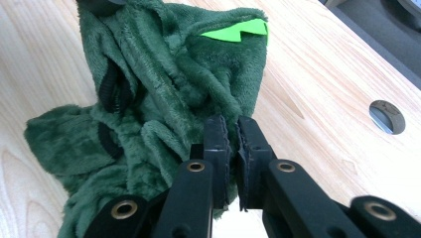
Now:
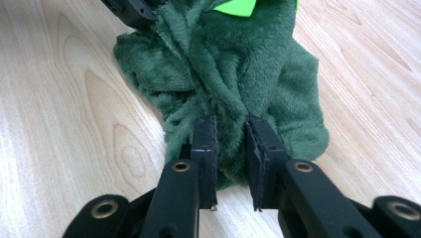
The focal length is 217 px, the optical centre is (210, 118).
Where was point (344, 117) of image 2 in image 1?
hidden
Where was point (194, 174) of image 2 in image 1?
on the gripper
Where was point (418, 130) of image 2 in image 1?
hidden
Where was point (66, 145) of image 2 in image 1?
out of view
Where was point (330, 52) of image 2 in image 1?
hidden
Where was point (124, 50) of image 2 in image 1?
[32, 137]
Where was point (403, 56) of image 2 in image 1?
[298, 104]
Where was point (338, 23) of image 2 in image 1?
hidden
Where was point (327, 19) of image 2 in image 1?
hidden
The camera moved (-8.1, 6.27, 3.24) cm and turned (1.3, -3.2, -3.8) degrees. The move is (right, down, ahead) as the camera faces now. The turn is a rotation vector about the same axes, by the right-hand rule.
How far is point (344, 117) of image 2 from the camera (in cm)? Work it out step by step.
Match in image 1: hidden, so can't triangulate
Estimated depth ≈ 18.9 cm
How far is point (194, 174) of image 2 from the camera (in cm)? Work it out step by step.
Match in image 1: it moves with the camera, so can't triangulate
Estimated depth ≈ 6.6 cm
